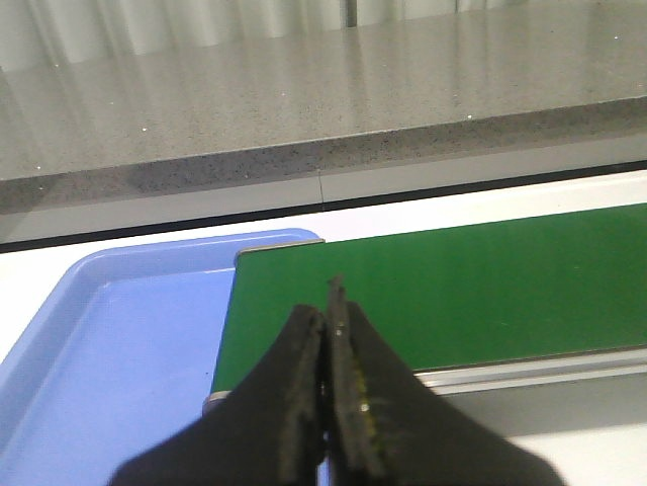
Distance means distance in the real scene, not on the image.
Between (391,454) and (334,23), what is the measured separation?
112.6 cm

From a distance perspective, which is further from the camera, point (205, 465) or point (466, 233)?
point (466, 233)

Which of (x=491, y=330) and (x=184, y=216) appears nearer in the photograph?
(x=491, y=330)

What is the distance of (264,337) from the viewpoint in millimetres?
342

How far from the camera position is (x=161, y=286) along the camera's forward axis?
517mm

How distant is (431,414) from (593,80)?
65.7 centimetres

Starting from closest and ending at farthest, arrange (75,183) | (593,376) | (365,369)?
(365,369) → (593,376) → (75,183)

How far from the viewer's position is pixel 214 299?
0.487 meters

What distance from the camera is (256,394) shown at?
7.7 centimetres

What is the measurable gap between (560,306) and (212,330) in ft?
0.941

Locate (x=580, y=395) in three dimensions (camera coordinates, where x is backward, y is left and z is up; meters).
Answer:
(-0.350, -0.179, -0.122)

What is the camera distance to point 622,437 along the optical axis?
0.320m

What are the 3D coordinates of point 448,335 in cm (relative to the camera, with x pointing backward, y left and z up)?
(-32.1, -8.0, -7.4)

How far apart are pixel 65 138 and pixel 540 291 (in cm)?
61.4

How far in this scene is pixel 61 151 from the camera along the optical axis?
0.626 m

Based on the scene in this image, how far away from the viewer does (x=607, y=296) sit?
331 mm

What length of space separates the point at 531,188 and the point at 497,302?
0.300 m

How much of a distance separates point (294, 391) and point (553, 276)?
324 mm

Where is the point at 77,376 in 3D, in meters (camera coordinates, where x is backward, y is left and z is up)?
(-0.421, 0.208, -0.131)

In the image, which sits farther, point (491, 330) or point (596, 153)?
point (596, 153)

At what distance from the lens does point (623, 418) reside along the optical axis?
0.331 m

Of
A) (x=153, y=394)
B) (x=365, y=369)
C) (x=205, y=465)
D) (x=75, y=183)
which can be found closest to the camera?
(x=205, y=465)

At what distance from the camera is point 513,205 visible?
56.9 cm
